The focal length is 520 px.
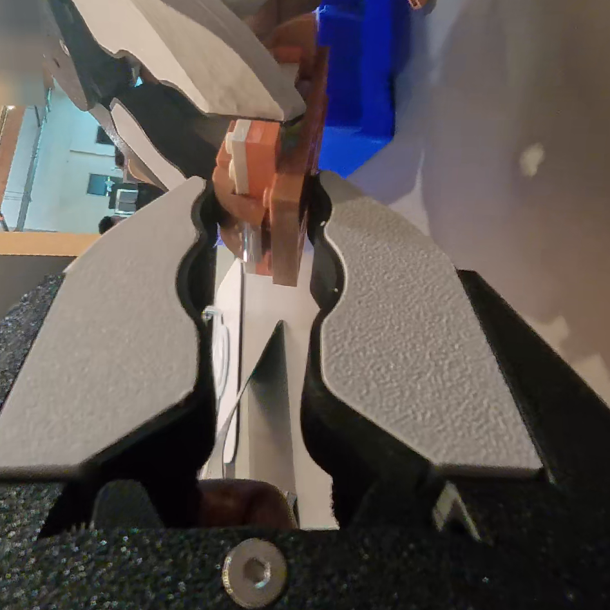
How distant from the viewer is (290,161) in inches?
4.59

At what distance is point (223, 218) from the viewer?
12.5 cm

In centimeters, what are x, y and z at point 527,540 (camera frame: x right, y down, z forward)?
(2.3, 2.4, 6.3)

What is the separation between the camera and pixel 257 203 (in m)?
0.118

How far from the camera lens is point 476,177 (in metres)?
0.204

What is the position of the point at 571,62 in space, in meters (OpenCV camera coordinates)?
(0.084, -0.079, 0.161)

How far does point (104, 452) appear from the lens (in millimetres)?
66

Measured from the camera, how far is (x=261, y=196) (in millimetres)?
118

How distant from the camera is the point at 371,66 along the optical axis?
0.258m

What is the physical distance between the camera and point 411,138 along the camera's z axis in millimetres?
251

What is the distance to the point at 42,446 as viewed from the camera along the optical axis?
6.6 centimetres
